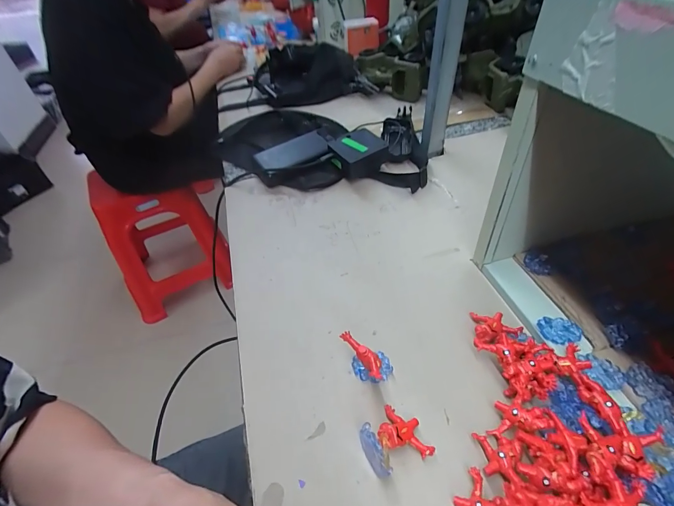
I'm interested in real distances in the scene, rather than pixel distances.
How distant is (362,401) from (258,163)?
1.368ft

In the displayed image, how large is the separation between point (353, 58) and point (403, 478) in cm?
81.0

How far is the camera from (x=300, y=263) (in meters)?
0.453

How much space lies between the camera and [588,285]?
0.367 metres

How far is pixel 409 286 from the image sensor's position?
1.383 ft

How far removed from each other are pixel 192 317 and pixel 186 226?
39.2 centimetres

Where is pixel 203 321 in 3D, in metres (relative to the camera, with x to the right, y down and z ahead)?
(-0.489, 0.250, 1.286)

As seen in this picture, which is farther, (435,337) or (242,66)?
(242,66)

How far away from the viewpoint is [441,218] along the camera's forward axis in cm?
49.8

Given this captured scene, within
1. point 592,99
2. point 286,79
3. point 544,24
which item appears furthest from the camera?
point 286,79

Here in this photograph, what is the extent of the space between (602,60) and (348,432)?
331 millimetres

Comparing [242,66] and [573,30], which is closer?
[573,30]

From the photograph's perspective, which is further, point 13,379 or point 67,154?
point 67,154

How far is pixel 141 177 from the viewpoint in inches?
39.77

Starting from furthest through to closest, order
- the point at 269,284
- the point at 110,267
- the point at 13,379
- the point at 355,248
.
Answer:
the point at 110,267 > the point at 355,248 > the point at 269,284 > the point at 13,379

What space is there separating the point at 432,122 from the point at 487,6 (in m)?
0.315

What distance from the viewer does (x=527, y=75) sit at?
28.5 cm

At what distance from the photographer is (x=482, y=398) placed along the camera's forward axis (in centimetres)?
31.8

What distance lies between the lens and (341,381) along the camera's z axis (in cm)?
33.8

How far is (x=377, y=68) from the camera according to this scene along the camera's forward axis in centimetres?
80.3

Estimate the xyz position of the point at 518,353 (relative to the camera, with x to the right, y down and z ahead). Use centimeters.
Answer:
(16.5, 9.1, 31.9)

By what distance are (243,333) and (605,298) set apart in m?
0.374

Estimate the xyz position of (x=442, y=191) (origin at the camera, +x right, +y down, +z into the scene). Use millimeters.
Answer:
(163, -95, 542)
